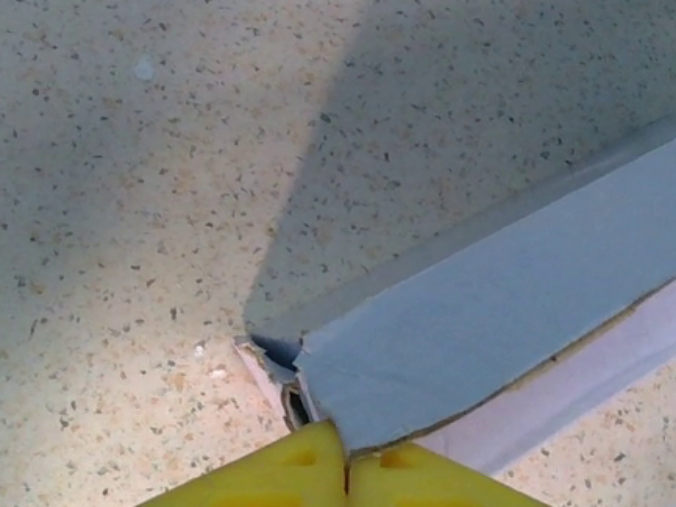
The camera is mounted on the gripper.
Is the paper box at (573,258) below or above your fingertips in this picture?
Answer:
above
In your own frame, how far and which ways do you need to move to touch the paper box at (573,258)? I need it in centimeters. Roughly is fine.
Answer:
right by 4 cm, up by 2 cm and forward by 3 cm
